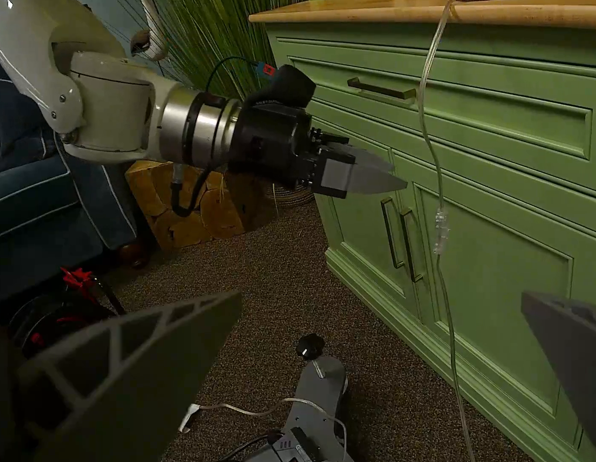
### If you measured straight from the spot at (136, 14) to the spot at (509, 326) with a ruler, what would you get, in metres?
2.188 metres

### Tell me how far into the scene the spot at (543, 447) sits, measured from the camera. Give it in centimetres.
65.9 centimetres

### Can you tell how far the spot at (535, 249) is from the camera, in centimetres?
48.5 centimetres

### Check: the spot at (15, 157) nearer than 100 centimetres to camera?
No

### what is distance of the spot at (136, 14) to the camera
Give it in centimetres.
201.4 centimetres

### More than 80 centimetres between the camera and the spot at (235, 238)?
Yes

